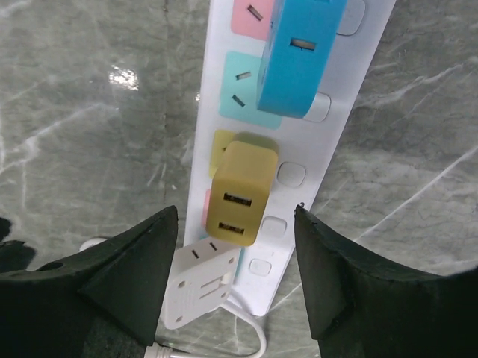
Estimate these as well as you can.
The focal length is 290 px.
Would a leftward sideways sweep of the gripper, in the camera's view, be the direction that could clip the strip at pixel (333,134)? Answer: No
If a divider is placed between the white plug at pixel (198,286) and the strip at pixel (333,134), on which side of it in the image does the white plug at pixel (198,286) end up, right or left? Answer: Left
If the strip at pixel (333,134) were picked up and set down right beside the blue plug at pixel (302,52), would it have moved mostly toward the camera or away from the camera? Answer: Toward the camera
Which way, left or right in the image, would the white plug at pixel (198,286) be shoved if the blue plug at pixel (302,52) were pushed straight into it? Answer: Left
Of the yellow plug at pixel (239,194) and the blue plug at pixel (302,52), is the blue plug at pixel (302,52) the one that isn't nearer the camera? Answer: No
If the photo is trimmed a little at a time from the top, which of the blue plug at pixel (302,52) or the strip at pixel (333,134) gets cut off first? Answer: The blue plug
